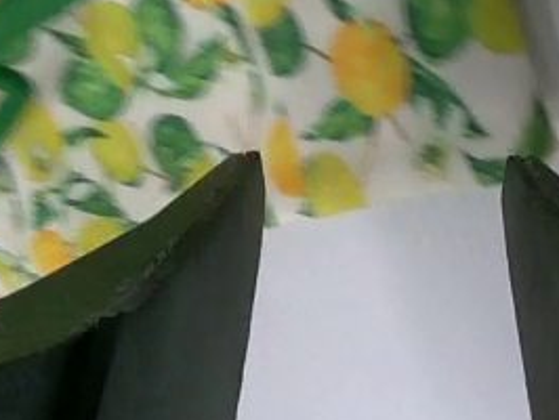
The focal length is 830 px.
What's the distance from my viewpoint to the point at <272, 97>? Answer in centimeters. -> About 20.8 cm.
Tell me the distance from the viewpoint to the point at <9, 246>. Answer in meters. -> I'd say 0.305 m.
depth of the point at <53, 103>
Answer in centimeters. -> I'd say 25.7 cm.
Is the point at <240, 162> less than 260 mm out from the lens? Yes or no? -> yes
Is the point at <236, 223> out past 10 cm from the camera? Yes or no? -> yes
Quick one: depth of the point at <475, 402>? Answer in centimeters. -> Its depth is about 23.1 cm.
